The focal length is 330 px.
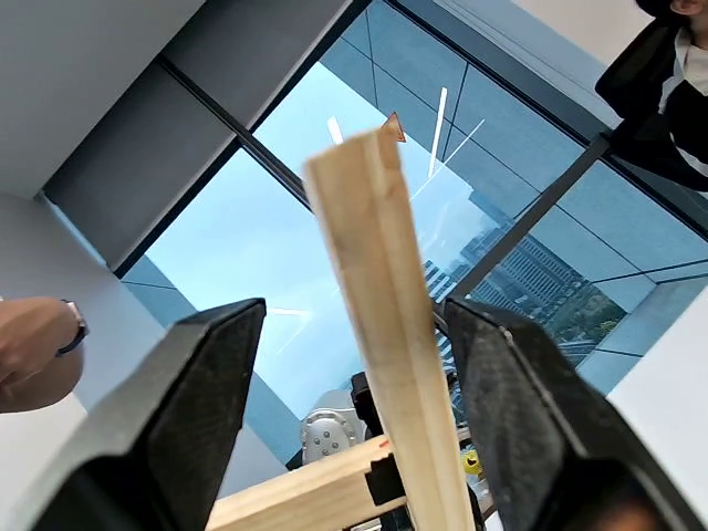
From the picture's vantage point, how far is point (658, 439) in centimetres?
37.9

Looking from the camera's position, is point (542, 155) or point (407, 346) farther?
point (542, 155)

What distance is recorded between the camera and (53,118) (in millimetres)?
1698

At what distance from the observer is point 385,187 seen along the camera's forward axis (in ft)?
0.237

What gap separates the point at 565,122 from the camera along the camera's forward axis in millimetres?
1632

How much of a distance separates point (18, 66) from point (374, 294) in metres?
2.235

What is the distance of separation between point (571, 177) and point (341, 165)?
1927 millimetres

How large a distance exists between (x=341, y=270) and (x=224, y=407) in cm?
4.1

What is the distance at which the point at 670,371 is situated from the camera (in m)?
0.444

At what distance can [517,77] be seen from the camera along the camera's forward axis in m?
1.630

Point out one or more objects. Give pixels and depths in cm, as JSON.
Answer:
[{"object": "leg", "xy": [381, 333], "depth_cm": 8.6}]

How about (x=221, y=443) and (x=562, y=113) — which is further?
(x=562, y=113)

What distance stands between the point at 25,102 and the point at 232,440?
7.604 ft

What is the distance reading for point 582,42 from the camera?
1.302 metres

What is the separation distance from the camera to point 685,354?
44.5 centimetres

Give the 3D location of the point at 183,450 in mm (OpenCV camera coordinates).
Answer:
(-32, 31, 64)

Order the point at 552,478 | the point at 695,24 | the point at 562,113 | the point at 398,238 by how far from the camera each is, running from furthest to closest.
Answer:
the point at 562,113
the point at 695,24
the point at 398,238
the point at 552,478

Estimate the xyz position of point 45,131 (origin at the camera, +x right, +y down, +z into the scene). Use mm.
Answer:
(-1594, -799, 1717)
